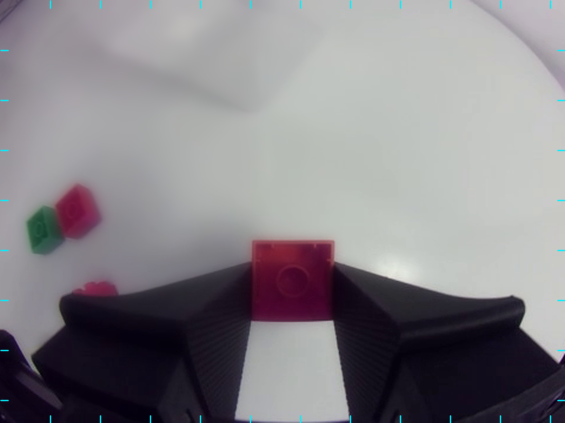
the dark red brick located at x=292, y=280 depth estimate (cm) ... 9.7
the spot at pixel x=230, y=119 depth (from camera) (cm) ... 20.7
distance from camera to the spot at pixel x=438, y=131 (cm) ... 21.5
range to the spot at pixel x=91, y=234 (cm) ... 18.2
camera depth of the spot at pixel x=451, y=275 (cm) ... 18.7
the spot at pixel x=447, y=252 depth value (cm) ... 19.1
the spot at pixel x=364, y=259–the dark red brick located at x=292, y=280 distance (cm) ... 10.7
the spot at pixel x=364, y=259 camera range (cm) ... 18.8
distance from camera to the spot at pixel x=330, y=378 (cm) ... 16.8
